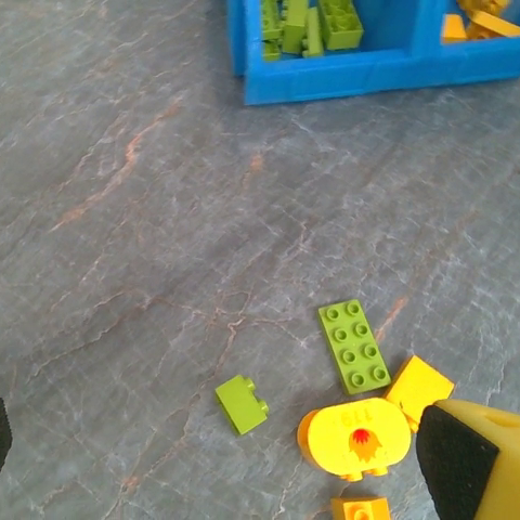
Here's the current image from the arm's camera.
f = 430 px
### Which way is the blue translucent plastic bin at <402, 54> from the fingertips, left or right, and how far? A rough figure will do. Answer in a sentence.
Laterally, the blue translucent plastic bin at <402, 54> lies away from the gripper tips by 6 inches right.

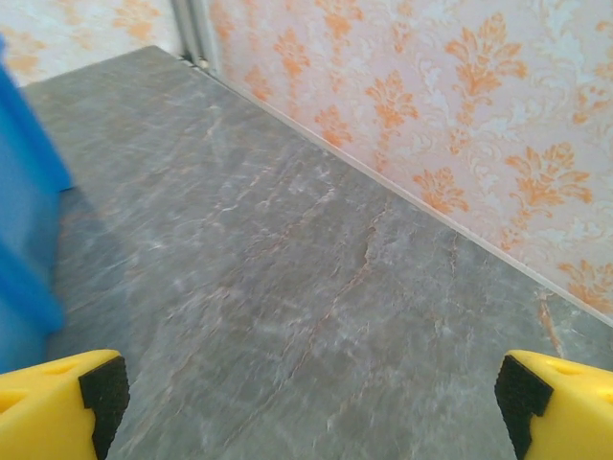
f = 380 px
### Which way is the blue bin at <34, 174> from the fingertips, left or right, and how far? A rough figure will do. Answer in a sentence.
Laterally, the blue bin at <34, 174> lies away from the gripper tips by 8 inches left.

